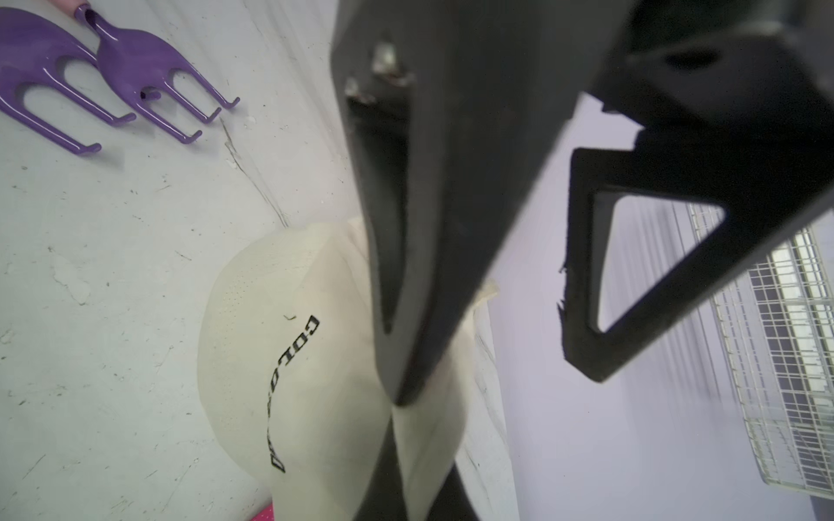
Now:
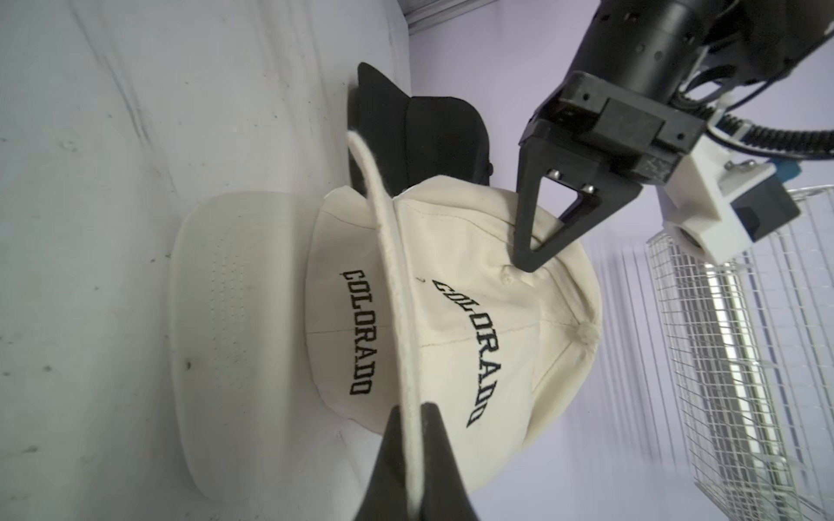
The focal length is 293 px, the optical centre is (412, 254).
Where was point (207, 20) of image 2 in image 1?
[298, 149]
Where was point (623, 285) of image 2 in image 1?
[672, 235]
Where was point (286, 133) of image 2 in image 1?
[350, 188]
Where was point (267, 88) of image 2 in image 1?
[334, 167]
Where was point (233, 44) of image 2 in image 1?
[313, 153]
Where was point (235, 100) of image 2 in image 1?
[319, 185]
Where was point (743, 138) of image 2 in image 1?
moved
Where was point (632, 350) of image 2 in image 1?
hidden
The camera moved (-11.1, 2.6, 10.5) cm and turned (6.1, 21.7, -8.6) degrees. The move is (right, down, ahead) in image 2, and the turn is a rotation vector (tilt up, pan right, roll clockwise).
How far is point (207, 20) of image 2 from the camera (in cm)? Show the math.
Match in image 1: (298, 149)
Lens distortion: small, but non-square pixels can throw off triangulation
Estimated depth ~ 18.1 cm
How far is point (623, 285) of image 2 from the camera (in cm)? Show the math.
Match in image 1: (672, 235)
Lens distortion: small
Without the rotation = (672, 235) rotated by (-6.1, -21.7, 8.6) degrees = (517, 291)
Parallax in x = 517 - 623 = -106 px
Pixels from centre = 517 - 412 = 105 px
Depth = (focal length * move right - pixels from centre * move ahead) / parallax = (293 * (-11.1) - 105 * 10.5) / (-106) = (-3252.3 - 1102.5) / (-106) = -4354.8 / (-106) = 41.1 cm
